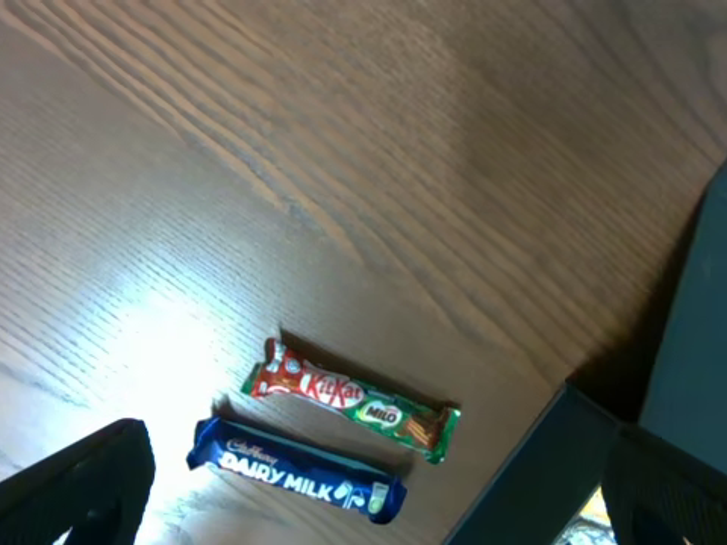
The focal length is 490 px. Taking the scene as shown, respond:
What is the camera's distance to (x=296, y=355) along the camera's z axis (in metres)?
0.317

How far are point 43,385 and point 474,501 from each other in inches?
12.10

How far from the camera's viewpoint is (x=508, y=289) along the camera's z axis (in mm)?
331

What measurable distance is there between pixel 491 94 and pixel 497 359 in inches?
6.93

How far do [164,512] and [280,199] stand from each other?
0.233m

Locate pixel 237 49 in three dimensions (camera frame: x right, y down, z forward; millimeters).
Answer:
(-77, -137, 301)

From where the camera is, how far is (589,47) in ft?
1.017

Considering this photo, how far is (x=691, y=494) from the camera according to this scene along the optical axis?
68 millimetres

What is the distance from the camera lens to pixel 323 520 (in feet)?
1.148

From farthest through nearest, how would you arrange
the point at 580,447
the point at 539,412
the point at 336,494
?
the point at 539,412 → the point at 336,494 → the point at 580,447

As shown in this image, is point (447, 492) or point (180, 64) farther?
point (447, 492)

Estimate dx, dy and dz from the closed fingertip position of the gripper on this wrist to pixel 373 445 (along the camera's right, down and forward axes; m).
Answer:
(0.006, 0.087, 0.248)

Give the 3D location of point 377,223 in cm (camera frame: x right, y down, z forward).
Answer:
(0.9, -3.2, 32.0)

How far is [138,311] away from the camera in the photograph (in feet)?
1.057

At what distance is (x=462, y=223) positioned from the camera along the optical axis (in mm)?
323

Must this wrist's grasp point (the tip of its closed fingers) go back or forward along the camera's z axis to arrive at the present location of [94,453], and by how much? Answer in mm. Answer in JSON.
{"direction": "back", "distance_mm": 17}

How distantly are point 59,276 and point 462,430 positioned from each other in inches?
11.31

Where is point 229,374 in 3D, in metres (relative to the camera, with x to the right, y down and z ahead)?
(-0.090, 0.068, 0.331)

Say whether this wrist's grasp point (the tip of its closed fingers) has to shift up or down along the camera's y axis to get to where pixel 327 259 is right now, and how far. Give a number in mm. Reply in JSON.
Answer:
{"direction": "up", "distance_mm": 42}

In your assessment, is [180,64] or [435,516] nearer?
[180,64]

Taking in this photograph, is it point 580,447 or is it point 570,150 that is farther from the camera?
point 570,150

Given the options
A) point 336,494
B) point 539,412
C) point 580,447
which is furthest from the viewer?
point 539,412

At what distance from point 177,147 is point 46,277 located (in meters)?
0.120

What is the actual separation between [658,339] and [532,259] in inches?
4.35

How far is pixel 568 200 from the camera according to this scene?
32.4 centimetres

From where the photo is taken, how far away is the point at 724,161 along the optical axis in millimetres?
324

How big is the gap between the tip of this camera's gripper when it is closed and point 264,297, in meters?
0.239
